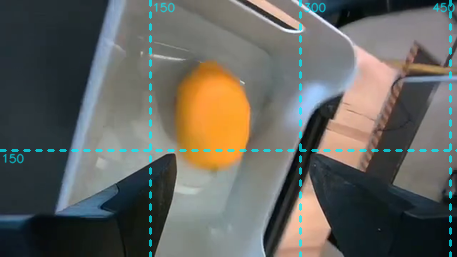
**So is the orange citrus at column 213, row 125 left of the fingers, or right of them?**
Left

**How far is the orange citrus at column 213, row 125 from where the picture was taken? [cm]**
~17.1 centimeters

